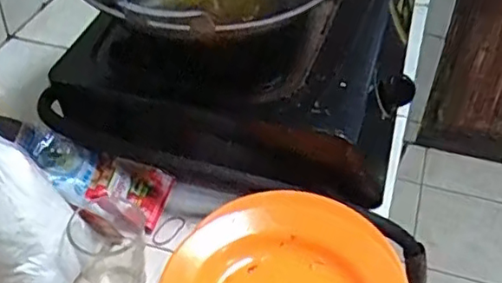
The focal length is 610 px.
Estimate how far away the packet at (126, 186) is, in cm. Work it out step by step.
Endpoints: (92, 175), (166, 204)
Real size: about 8.6 cm
Size in the image = sqrt((166 - 92)^2 + (204 - 175)^2) = 79 px
Depth = focal length * real size / size in the image = 610 * 8.6 / 79 = 66.4 cm
